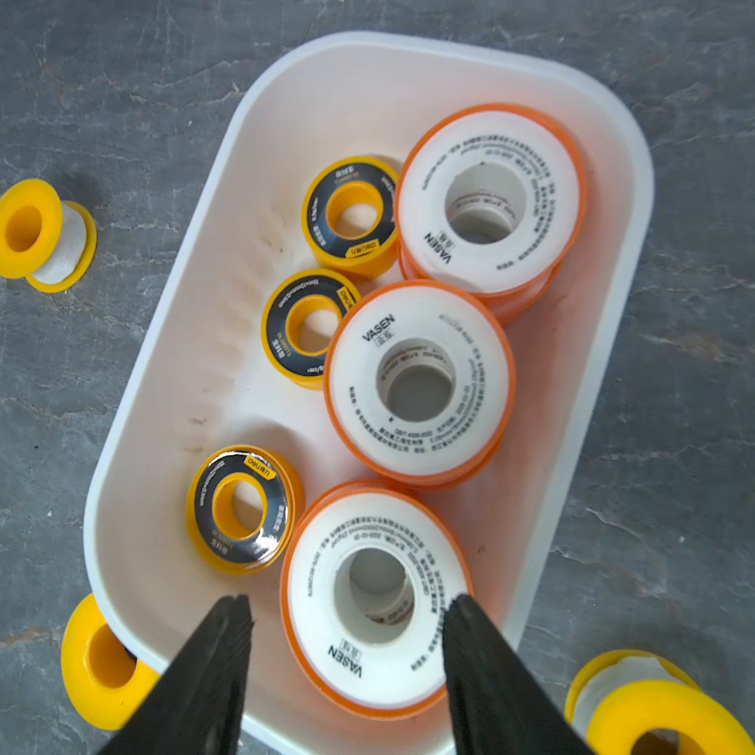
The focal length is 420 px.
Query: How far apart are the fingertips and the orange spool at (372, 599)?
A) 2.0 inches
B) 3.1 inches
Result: B
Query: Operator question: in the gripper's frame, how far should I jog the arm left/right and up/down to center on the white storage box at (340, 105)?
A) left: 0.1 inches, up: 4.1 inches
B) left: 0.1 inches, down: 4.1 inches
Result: A
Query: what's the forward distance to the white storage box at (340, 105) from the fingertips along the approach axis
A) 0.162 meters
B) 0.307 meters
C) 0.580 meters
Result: A
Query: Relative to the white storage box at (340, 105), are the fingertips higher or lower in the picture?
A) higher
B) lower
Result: B
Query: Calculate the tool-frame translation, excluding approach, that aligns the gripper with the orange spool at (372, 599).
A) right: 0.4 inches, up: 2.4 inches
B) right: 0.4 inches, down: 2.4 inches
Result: B
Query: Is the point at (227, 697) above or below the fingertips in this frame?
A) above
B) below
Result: B
